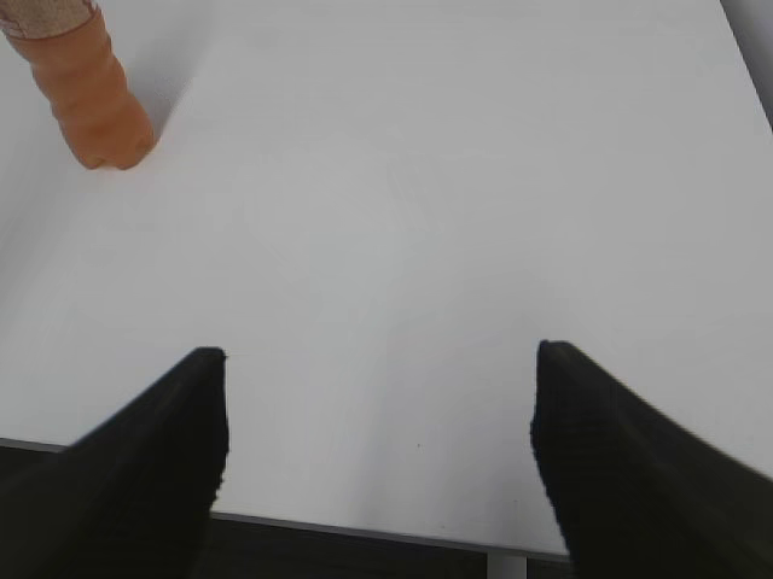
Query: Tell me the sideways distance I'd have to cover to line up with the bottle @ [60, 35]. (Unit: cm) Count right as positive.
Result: -19.6
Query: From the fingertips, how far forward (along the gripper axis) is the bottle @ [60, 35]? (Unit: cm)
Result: 30.6
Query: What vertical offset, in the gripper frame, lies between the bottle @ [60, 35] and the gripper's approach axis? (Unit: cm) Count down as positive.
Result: -5.1
